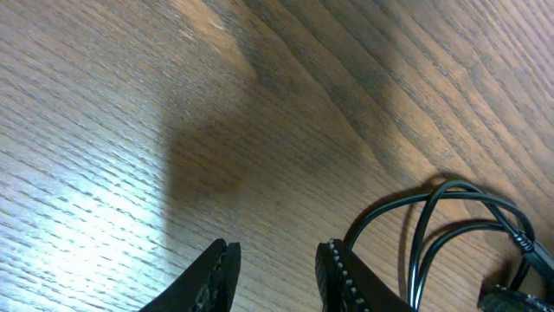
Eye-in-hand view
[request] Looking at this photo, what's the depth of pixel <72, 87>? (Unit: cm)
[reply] The camera is 10.2 centimeters from pixel <72, 87>.
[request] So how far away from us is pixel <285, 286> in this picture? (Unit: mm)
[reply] About 134 millimeters from the camera.
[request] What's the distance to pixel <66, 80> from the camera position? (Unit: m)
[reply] It's 0.101 meters away.
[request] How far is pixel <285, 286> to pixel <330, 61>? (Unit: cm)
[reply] Around 10.8 centimeters, point to point.
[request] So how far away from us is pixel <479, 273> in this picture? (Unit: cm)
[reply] The camera is 16.8 centimeters from pixel <479, 273>.
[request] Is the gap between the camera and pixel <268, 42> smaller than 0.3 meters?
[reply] Yep.
